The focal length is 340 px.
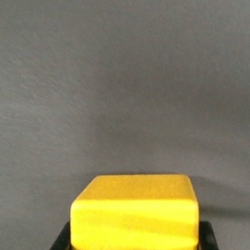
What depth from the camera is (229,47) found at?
0.606 ft

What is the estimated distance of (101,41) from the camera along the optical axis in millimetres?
192

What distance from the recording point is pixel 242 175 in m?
0.187

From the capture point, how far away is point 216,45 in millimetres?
186

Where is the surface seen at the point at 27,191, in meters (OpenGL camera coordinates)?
(-0.055, -0.038, -0.200)

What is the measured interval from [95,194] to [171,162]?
0.061m

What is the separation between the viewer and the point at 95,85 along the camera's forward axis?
0.634 ft

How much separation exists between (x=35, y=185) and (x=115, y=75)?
0.252 feet

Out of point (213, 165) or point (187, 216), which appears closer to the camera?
point (187, 216)

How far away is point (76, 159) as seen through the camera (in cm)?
19.6

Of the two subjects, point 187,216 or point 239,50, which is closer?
point 187,216

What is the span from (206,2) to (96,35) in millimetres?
63

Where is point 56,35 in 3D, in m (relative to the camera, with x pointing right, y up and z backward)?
(-0.038, 0.050, -0.194)

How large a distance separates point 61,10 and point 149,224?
0.128 meters

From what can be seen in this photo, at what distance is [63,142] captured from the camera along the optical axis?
19.6 cm

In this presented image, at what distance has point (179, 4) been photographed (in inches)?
7.35

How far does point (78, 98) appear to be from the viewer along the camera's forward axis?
19.5 centimetres

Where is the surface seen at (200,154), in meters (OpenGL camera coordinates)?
(0.042, -0.016, -0.189)

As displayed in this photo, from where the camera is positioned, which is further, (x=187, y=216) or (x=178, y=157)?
(x=178, y=157)
